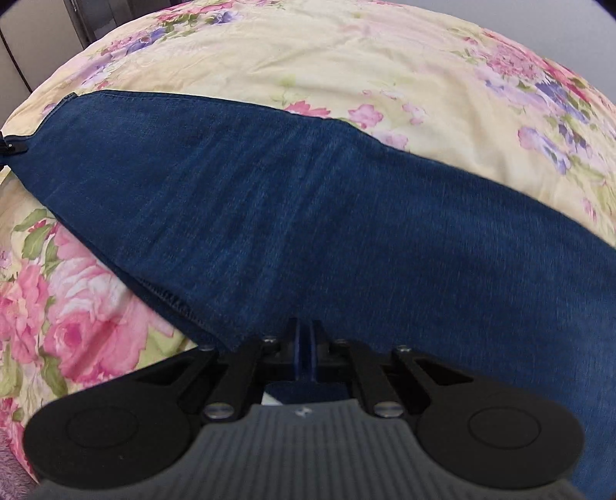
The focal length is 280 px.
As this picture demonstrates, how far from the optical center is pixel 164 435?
4.5cm

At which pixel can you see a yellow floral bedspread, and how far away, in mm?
(346,65), 285 mm

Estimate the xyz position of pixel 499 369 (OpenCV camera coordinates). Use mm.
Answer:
(112, 65, 130)

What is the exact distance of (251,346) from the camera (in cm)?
9.1

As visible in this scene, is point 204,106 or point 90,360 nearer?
point 90,360

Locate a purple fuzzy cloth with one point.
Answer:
(12, 477)

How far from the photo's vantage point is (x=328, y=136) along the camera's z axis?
0.731 ft

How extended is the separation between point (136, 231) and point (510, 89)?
46.8cm

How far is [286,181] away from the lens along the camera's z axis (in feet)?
0.663

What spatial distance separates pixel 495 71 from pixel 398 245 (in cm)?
37.6

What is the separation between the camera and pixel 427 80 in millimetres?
270

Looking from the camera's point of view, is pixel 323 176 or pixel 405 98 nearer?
pixel 323 176

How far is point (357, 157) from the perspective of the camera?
211 mm

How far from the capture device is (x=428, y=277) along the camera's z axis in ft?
0.535

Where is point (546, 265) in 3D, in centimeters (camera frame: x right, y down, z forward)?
(18.1, 0.5, 16.0)

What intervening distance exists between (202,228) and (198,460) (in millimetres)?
169

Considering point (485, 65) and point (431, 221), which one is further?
point (485, 65)

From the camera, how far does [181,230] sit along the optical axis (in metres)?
0.190

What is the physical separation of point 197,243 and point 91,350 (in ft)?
0.373
